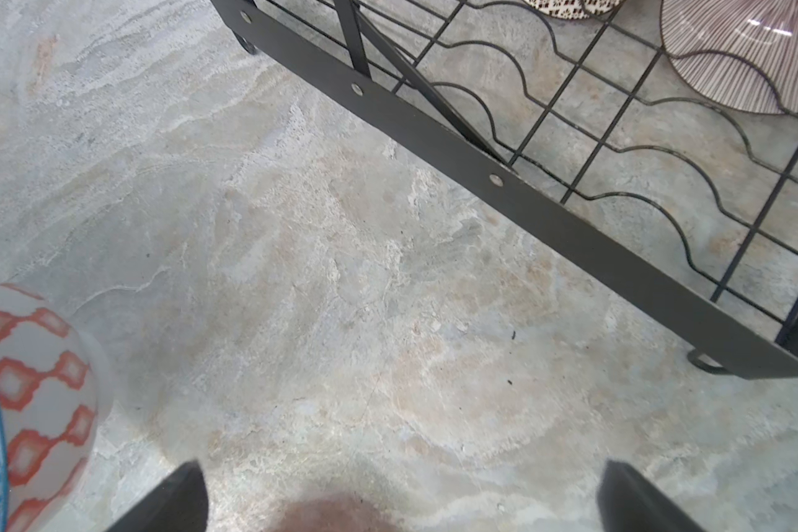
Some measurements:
Query: Which way is the dish rack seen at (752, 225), left or right of the gripper jaws?
Result: right
Query: What's the approach-axis offset to the dish rack from the fingertips in cm?
Result: 13.9
